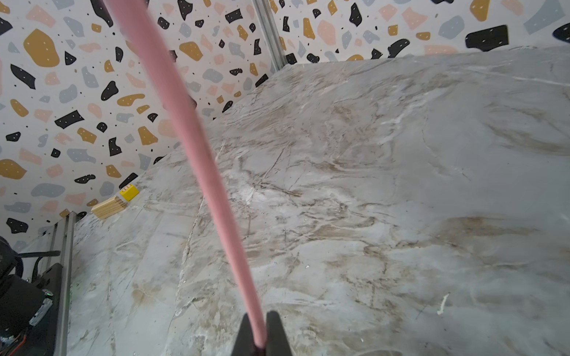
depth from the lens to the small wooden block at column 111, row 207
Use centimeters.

About 47.4 centimeters.

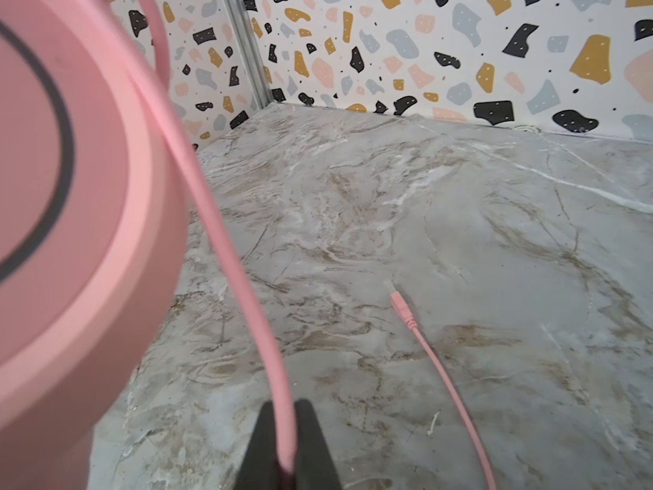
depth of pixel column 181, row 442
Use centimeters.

About 30.1 centimeters.

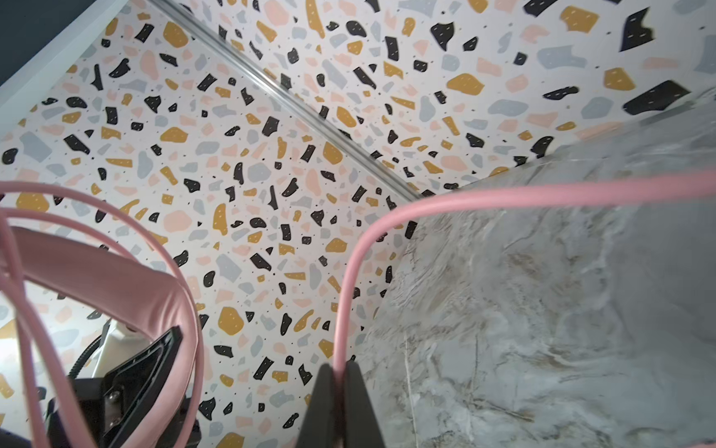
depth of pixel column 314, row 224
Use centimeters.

About 77.8 centimeters.

